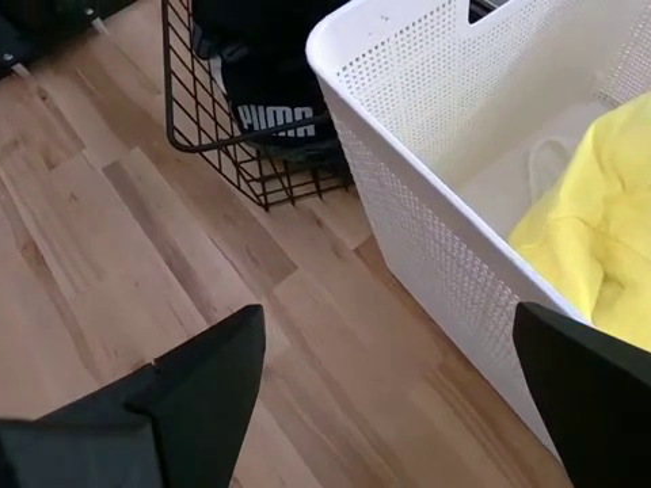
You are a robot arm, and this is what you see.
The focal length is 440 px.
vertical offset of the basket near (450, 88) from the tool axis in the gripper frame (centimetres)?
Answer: Up 5.0 cm
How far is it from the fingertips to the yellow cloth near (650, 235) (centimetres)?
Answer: 19.9 cm
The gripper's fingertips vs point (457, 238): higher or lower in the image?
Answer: Lower
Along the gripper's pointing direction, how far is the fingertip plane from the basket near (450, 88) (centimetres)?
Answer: 19.4 cm
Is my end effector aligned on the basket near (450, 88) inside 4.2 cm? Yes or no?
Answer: No
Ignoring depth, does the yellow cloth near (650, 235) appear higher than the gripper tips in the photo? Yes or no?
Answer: Yes
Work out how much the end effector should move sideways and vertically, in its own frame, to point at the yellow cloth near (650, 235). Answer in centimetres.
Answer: Right 15.0 cm; down 2.4 cm
